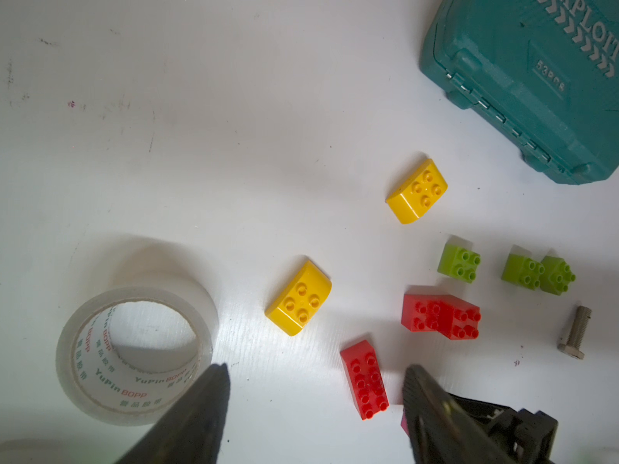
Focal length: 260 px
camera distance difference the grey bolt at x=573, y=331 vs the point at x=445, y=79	8.6 cm.
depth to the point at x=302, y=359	25.8 cm.
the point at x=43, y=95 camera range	19.5 cm.
